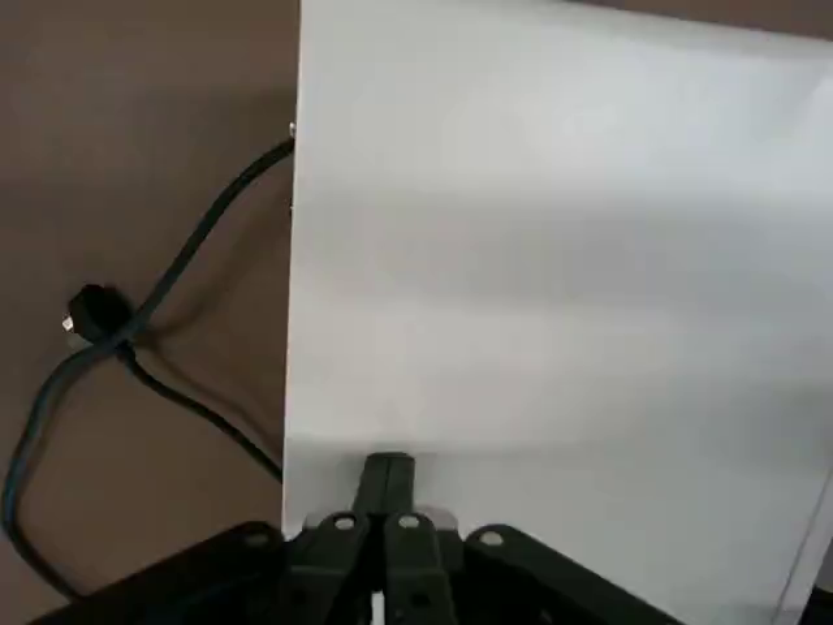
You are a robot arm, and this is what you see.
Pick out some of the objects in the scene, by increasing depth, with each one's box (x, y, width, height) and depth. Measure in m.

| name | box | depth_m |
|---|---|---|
| white board | [285, 0, 548, 625] | 0.142 |
| black cable | [116, 344, 166, 138] | 0.330 |

